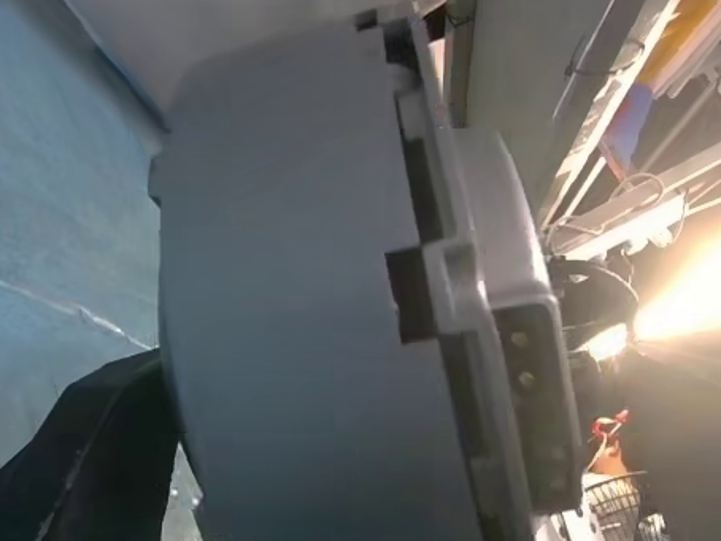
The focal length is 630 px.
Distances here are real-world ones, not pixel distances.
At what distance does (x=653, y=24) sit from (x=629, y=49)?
0.079 feet

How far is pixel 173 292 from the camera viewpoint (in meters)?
0.070

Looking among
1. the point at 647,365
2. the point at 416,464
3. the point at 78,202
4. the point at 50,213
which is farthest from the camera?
the point at 78,202

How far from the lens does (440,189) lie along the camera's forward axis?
71 mm

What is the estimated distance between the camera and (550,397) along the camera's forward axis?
0.242 ft

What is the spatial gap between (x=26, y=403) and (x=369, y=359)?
164 millimetres

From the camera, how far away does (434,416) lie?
0.208 ft

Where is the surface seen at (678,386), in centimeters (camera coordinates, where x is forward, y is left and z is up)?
(8.5, -4.3, -1.6)

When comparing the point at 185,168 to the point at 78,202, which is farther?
the point at 78,202

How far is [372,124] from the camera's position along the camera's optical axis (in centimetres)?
7.6

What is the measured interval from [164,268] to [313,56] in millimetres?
36

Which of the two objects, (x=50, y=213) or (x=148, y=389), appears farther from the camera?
(x=50, y=213)

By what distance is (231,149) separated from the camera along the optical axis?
3.08 inches

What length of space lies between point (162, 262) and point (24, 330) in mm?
172

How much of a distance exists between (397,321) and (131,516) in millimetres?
43

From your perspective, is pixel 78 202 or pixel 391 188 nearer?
pixel 391 188

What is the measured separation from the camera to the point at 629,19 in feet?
1.477

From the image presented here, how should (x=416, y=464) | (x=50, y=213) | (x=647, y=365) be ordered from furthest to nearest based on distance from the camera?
1. (x=50, y=213)
2. (x=647, y=365)
3. (x=416, y=464)

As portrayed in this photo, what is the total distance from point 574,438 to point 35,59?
0.461 meters

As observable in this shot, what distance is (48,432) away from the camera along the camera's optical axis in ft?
0.227

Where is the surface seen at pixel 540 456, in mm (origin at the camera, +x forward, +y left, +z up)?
(75, -22, -22)

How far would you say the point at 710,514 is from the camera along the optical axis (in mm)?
77

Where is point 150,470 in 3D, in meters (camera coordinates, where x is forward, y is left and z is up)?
(0.081, 0.028, -0.027)
